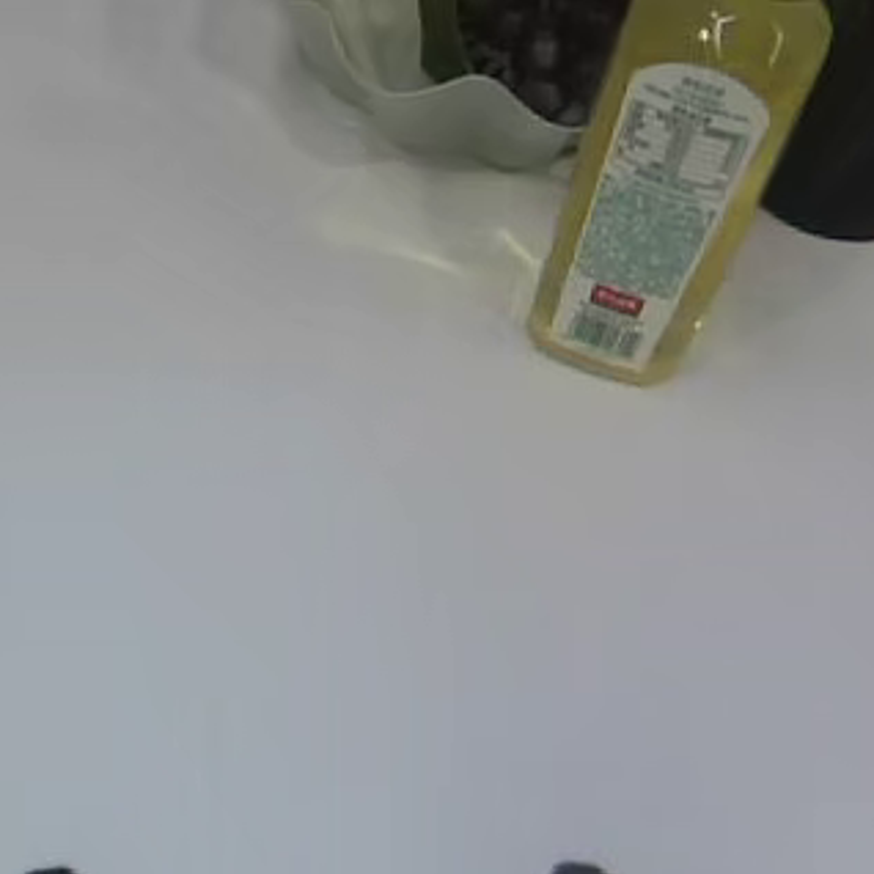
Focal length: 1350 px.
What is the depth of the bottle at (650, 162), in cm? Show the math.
Physical size ≈ 5.9 cm
Endpoints: (584, 140), (758, 199)
Apparent size = √((758 − 584)² + (199 − 140)²) = 184 px
Distance from the camera = focal length × physical size / apparent size = 1350 × 5.9 / 184 = 43.3 cm
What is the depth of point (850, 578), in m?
0.458
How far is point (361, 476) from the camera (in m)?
0.466
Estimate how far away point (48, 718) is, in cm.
40.1
